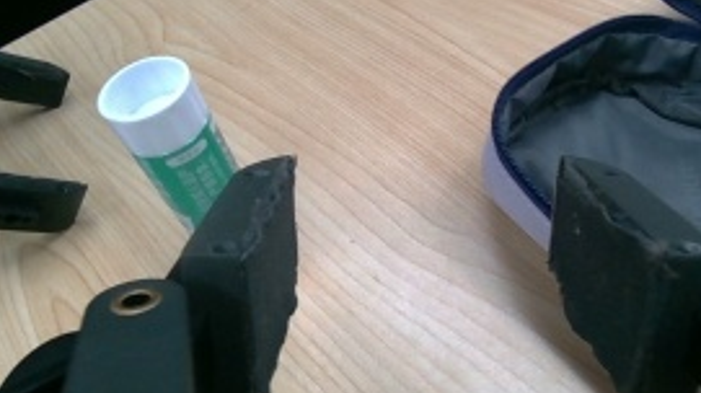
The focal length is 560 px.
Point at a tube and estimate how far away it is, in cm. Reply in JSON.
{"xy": [172, 135], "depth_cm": 14.7}
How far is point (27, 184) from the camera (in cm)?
22.2
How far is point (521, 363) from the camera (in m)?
0.180
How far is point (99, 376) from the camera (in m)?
0.055
